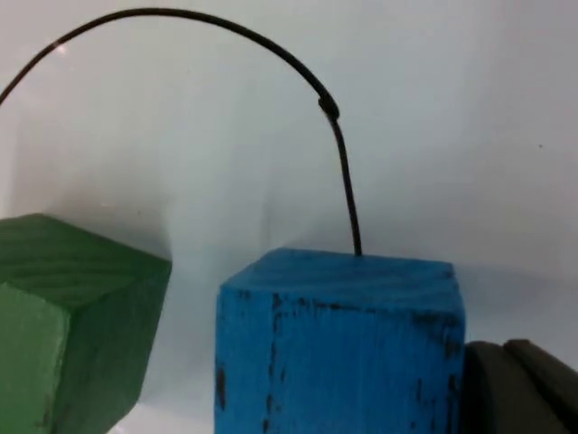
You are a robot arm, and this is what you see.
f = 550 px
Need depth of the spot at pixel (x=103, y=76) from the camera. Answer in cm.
17.3cm
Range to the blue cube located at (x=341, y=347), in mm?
114mm
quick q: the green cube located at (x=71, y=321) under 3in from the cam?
No
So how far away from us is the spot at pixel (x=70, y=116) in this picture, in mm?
178mm
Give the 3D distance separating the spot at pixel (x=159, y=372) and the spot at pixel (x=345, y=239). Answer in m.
0.076m
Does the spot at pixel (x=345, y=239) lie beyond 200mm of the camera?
No
